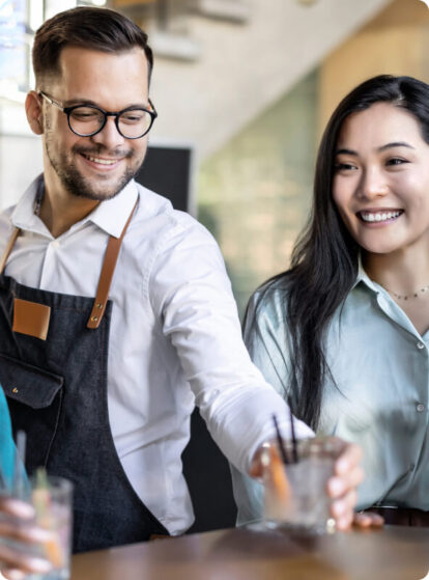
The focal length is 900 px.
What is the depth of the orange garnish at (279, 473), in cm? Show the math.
Edge pixels: (271, 445), (286, 501)
Actual size ~ 7.0 cm
Size in pixels = sqrt((286 - 271)**2 + (501 - 445)**2) = 58 px
Distance from the camera = focal length * actual size / size in pixels = 900 * 7.0 / 58 = 108.6 cm
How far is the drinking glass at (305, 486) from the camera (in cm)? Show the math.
Edge pixels: (312, 438), (312, 534)
Actual size ~ 11.6 cm
Size in pixels = 534 - 438 = 96 px
Distance from the camera = focal length * actual size / size in pixels = 900 * 11.6 / 96 = 108.8 cm
